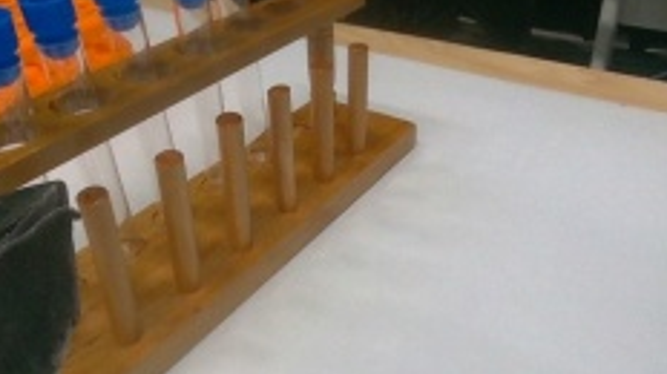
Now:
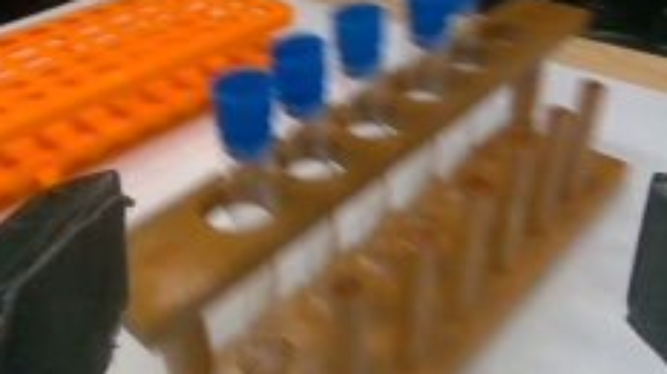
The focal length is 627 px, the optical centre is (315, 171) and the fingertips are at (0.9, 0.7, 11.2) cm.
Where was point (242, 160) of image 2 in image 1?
out of view
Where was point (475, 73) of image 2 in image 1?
[246, 36]
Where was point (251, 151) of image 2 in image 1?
[4, 79]
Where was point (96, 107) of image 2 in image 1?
out of view
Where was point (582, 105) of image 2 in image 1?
[351, 70]
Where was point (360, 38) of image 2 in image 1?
out of view
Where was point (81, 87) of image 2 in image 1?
out of view
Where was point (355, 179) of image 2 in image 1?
[118, 114]
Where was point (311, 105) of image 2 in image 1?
[67, 43]
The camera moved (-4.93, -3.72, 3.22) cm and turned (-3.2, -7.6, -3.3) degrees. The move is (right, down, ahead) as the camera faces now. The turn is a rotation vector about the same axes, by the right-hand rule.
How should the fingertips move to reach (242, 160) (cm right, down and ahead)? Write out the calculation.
Match in image 1: out of view, so can't triangulate
Estimated depth ≈ 16.2 cm
Right of the camera = (x - centre x) · depth / focal length = (242 - 315) · 16.2 / 627 = -1.9 cm
Down from the camera = (y - centre y) · depth / focal length = (160 - 171) · 16.2 / 627 = -0.3 cm
From the fingertips = (right, down, depth) - fingertips = (-1.9, -0.3, 16.2) - (0.9, 0.7, 11.2) = (-2.8, -1.0, 5.0) cm
If I closed now, would that point be between the fingertips? no
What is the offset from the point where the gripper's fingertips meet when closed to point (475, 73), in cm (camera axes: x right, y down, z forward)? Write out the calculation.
Match in image 1: (246, 36)
Lens distortion: small
Without the rotation = (246, 36) rotated by (3.2, 7.6, 3.3) degrees = (338, -2)
Shift in x = 338 - 475 = -137 px
Pixels from centre = 338 - 315 = 23 px
Depth = (focal length · move right - pixels from centre · move ahead) / shift = (627 · (-4.93) - 23 · 3.22) / (-137) = (-3091.11 - 74.06) / (-137) = -3165.17 / (-137) = 23.1 cm
Right of the camera = (x - centre x) · depth / focal length = (475 - 315) · 23.1 / 627 = 5.9 cm
Down from the camera = (y - centre y) · depth / focal length = (73 - 171) · 23.1 / 627 = -3.6 cm
From the fingertips = (right, down, depth) - fingertips = (5.9, -3.6, 23.1) - (0.9, 0.7, 11.2) = (5.0, -4.3, 11.9) cm
If I closed now, would that point be between the fingertips? no
